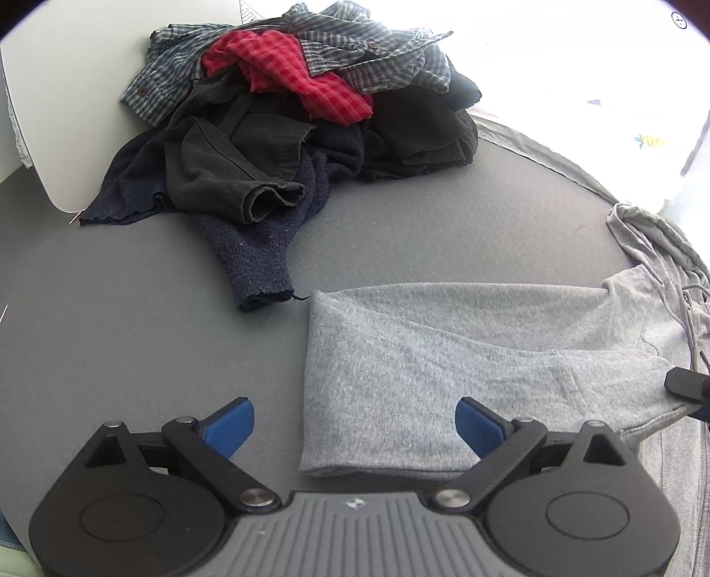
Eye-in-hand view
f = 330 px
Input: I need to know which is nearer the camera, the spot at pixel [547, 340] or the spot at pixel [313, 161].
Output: spot at pixel [547, 340]
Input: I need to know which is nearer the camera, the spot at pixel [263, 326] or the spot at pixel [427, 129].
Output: spot at pixel [263, 326]
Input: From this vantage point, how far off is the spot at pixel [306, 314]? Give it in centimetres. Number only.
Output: 23.7
